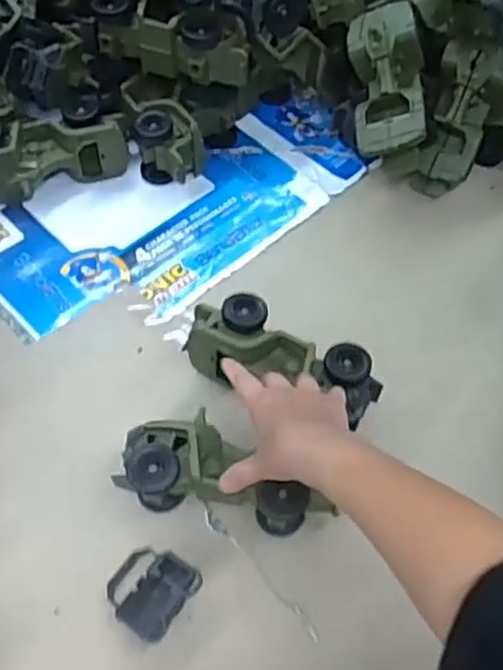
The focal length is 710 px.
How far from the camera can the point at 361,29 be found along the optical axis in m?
0.849

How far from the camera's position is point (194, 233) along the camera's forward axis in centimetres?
85.9

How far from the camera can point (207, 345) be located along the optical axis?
2.284 feet

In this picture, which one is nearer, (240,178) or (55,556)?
(55,556)

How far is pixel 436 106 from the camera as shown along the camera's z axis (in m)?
0.902

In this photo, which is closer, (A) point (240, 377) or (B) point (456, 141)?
(A) point (240, 377)

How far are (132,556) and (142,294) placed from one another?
30.6 centimetres

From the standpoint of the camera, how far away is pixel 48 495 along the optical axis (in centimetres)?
67.2

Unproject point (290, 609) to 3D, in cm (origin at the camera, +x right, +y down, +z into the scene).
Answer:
(3.4, 24.1, 60.9)

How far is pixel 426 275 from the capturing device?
33.96 inches

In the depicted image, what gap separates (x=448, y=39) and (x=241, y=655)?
0.721 meters

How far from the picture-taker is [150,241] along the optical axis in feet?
2.794

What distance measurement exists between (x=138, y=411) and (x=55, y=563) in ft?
0.545

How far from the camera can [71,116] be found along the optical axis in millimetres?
876

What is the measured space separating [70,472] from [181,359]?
16.1 cm

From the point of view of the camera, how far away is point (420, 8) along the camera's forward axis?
2.882 feet

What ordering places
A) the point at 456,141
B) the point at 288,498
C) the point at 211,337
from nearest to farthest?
the point at 288,498 < the point at 211,337 < the point at 456,141

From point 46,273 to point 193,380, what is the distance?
0.748ft

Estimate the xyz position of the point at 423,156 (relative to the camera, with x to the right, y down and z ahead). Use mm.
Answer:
(204, -212, 853)

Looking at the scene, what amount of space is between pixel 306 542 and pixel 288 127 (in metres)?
0.579

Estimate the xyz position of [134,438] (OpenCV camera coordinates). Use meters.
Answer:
(-0.104, 0.092, 0.628)

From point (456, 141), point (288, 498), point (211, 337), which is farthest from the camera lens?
point (456, 141)

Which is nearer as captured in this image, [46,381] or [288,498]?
[288,498]
